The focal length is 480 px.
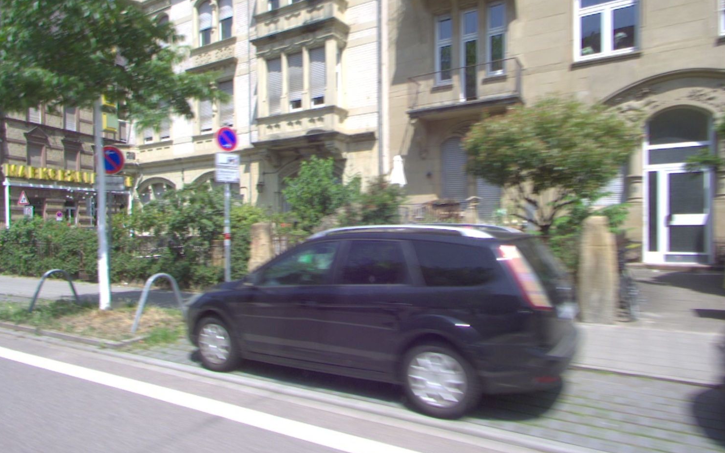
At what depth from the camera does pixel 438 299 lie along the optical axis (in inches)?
153

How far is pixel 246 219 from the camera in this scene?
11.2m

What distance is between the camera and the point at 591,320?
711 cm

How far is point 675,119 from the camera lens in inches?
472

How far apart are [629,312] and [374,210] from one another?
4763 millimetres

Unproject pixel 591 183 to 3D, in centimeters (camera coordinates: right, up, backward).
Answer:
(355, 64, -748)

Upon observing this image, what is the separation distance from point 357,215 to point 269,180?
30.0ft

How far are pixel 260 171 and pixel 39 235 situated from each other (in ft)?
25.3

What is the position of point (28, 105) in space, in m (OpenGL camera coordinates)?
(-4.66, 1.63, -6.65)

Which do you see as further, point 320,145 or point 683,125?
point 320,145

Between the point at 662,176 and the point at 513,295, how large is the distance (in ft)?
35.1

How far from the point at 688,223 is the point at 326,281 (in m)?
11.0

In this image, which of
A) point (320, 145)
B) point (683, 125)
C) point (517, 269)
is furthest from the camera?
point (320, 145)

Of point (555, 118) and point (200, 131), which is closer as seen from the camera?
point (555, 118)

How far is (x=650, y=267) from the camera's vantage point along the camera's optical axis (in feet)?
38.7

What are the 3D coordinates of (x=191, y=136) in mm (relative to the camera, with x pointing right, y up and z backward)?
(-7373, 3737, -20548)

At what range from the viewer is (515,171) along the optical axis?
7.85m

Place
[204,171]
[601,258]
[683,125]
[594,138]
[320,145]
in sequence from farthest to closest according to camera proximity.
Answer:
[204,171], [320,145], [683,125], [594,138], [601,258]

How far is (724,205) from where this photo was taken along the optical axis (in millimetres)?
11150

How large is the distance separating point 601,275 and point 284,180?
1289 cm

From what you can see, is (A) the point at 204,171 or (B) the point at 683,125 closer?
(B) the point at 683,125

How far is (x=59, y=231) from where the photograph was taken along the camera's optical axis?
15.5 metres

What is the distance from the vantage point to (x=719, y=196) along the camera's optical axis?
1131cm
